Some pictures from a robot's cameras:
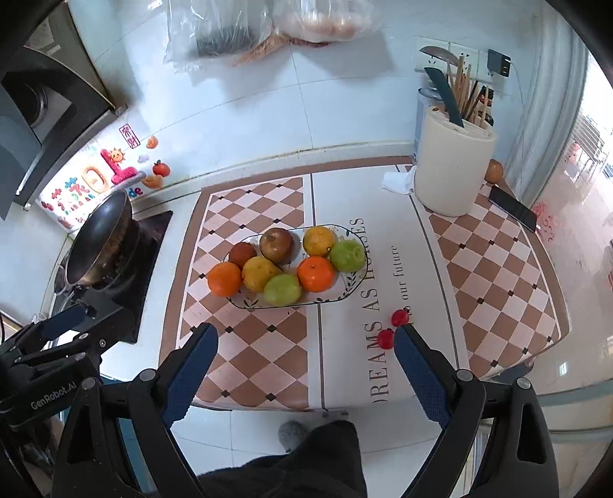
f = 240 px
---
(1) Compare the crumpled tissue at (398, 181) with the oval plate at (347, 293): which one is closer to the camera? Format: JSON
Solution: {"result": "oval plate"}
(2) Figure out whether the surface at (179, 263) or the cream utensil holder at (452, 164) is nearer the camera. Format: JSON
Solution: {"result": "cream utensil holder at (452, 164)"}
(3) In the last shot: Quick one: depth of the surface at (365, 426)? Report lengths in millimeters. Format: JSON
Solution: {"result_mm": 873}
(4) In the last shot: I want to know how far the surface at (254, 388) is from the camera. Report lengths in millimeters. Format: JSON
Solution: {"result_mm": 349}
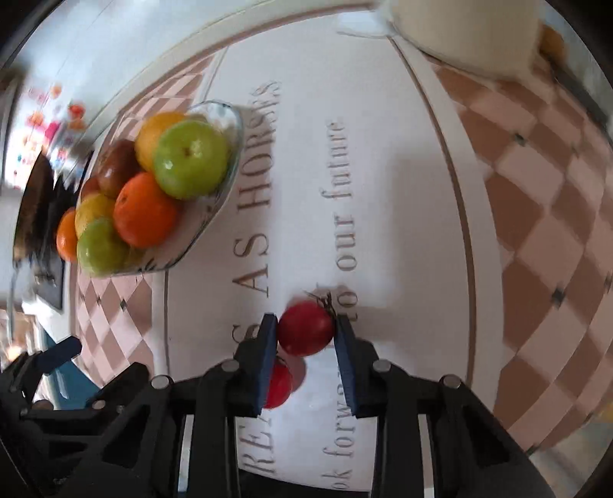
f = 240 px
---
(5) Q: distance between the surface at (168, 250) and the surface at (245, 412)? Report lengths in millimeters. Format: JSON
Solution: {"result_mm": 142}
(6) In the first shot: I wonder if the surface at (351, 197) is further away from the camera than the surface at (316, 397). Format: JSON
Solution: {"result": true}
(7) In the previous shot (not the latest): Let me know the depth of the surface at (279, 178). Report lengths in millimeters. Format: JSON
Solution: {"result_mm": 606}
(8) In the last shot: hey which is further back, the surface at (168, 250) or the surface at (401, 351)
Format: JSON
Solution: {"result": "surface at (168, 250)"}
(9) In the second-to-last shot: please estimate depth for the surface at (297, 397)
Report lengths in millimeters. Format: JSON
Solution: {"result_mm": 331}
